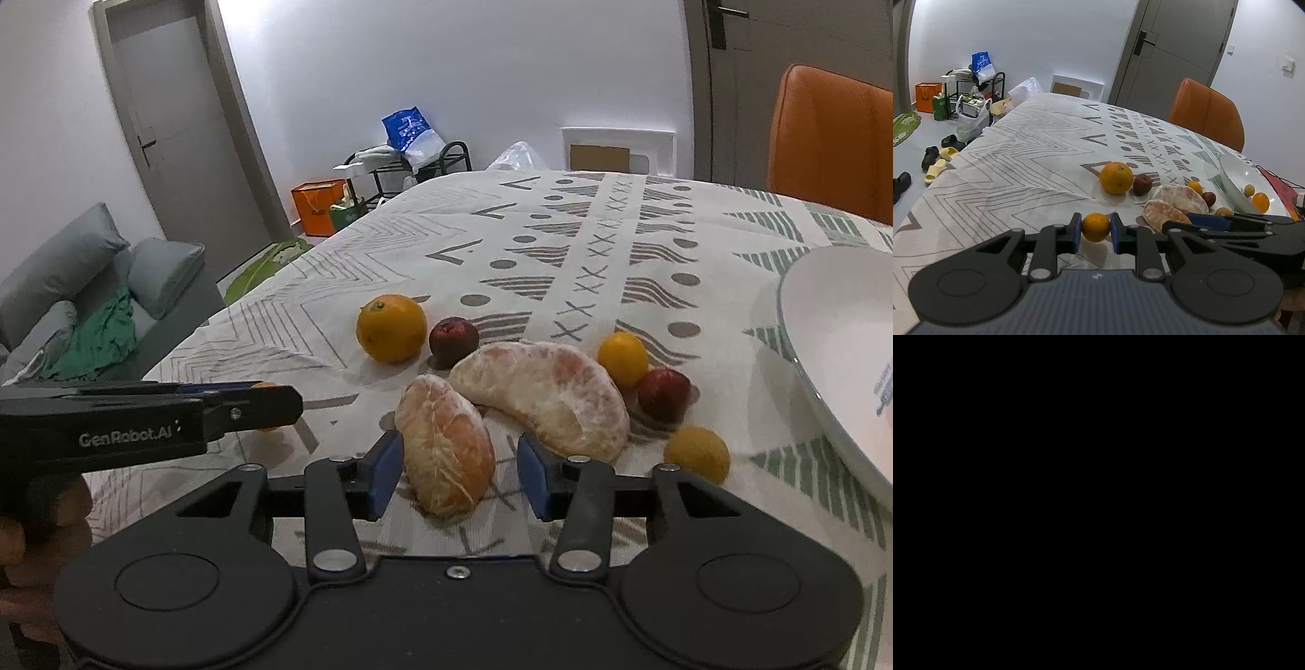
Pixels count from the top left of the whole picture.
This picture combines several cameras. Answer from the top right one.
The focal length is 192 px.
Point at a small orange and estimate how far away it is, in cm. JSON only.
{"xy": [1096, 226], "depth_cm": 12.8}
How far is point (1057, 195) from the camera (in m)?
0.198
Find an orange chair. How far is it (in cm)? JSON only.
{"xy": [1206, 113], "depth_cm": 74.1}
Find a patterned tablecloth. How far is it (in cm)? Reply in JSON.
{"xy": [1022, 165], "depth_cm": 21.8}
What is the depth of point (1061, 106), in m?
0.403
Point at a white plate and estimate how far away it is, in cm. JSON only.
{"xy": [1238, 177], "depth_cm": 34.9}
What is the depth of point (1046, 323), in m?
0.037
